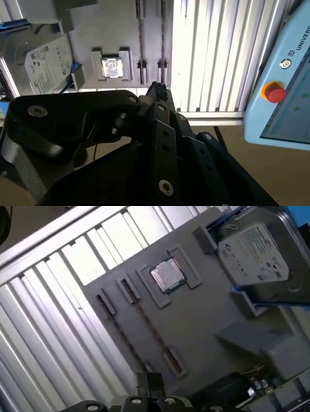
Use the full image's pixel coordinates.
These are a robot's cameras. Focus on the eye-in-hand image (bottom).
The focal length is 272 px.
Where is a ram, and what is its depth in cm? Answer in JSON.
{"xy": [153, 327], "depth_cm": 35.0}
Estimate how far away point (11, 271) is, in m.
0.354
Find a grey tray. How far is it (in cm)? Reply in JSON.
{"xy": [192, 330], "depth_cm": 35.2}
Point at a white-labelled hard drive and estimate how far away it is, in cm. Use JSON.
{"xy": [254, 255], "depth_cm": 26.7}
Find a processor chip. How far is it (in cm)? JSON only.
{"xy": [165, 275], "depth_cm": 33.9}
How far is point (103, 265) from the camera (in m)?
0.357
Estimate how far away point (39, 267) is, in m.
0.356
